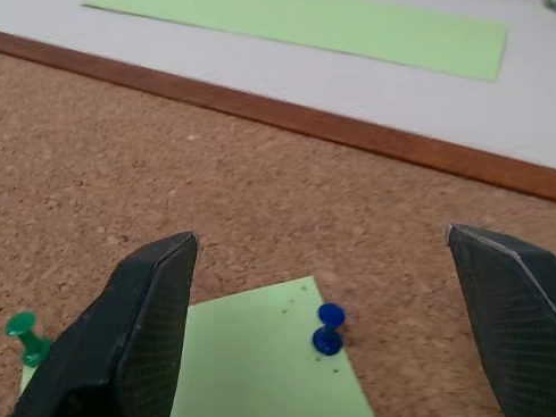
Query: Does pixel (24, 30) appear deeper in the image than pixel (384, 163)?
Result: Yep.
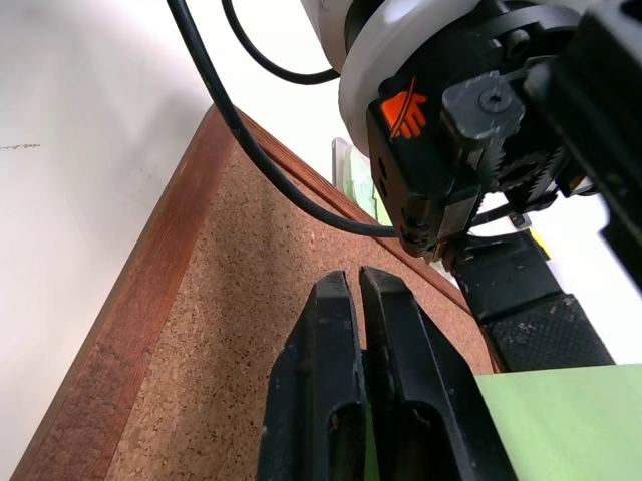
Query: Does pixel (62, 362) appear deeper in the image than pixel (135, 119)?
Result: Nope.
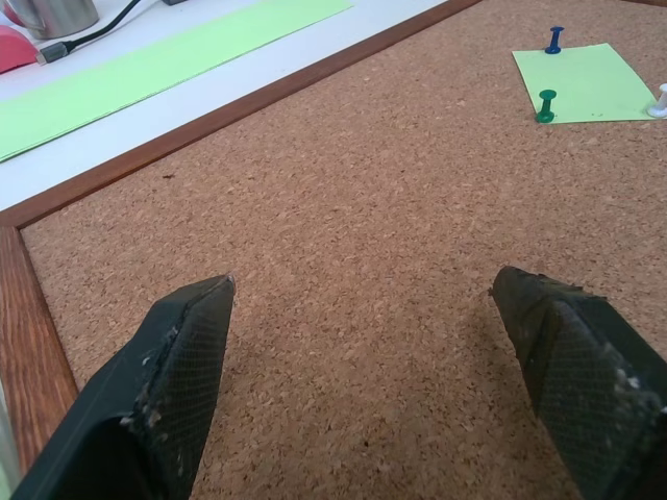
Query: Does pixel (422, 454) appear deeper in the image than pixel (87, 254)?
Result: Nope.
